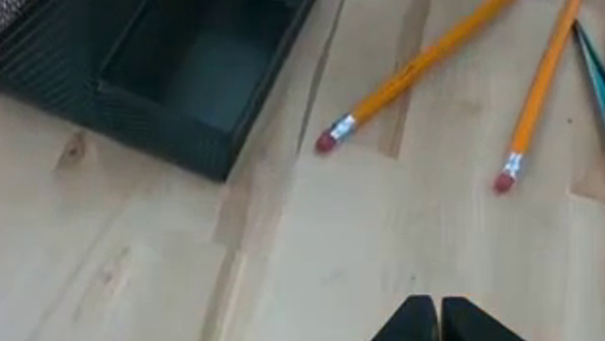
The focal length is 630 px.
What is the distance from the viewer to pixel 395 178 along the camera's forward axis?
278 mm

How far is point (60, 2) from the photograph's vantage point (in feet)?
0.671

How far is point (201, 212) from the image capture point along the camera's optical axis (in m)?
0.255

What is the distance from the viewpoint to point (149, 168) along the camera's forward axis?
0.260 meters

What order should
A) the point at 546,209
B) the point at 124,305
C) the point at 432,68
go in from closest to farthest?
the point at 124,305, the point at 546,209, the point at 432,68

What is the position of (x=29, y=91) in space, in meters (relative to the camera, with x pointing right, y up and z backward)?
(-0.102, 0.029, -0.253)

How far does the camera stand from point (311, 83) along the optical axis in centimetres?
29.4

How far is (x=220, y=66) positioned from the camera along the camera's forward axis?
0.286 meters

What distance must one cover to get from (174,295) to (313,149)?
87 millimetres

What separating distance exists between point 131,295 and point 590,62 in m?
0.261

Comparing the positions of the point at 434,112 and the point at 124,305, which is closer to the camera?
the point at 124,305

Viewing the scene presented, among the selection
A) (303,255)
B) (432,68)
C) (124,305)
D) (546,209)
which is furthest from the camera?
(432,68)

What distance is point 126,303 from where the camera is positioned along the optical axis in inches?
9.18

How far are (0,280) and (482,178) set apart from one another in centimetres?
20.1

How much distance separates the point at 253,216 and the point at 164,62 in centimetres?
7.9

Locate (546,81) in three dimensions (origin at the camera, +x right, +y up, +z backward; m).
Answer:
(0.127, 0.046, -0.315)

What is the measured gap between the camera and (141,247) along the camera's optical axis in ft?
0.801

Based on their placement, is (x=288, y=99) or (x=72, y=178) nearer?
(x=72, y=178)

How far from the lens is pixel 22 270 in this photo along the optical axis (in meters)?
0.233

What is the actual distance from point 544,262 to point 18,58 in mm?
227

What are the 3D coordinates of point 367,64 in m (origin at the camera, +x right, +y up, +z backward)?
(0.032, 0.051, -0.306)

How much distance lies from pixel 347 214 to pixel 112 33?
11.4cm

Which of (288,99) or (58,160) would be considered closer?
(58,160)
